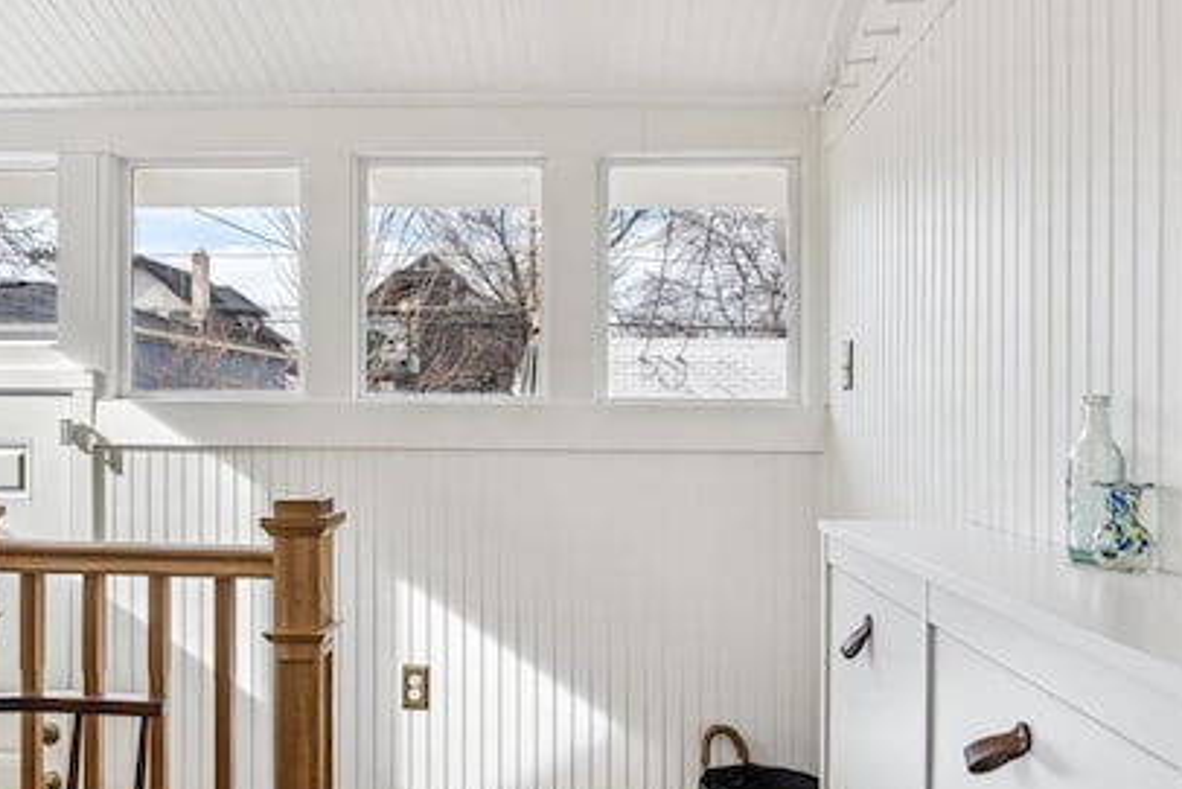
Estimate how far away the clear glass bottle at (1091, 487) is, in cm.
112.7
